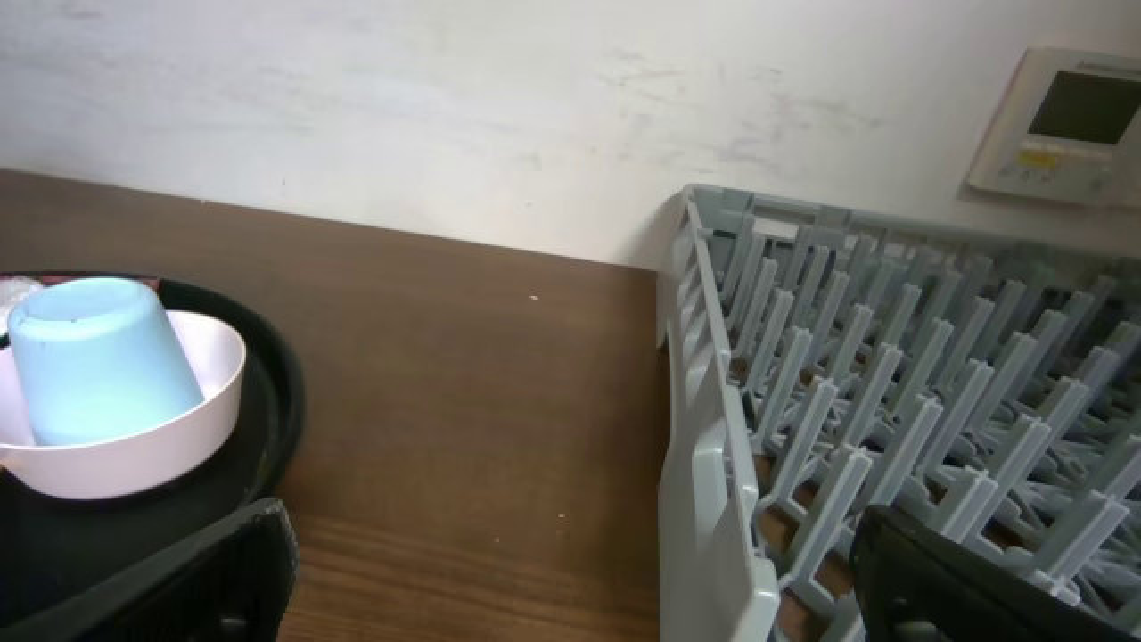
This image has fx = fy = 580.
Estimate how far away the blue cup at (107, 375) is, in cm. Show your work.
Real span ≈ 7.7 cm
Edge pixels: (84, 279), (122, 435)
Span in the image = √((122 - 84)² + (435 - 279)²) = 161 px
Depth = focal length · real span / span in the image = 580 · 7.7 / 161 = 27.7 cm
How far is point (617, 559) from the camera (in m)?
0.298
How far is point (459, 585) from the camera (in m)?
0.273
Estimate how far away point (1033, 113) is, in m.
0.503
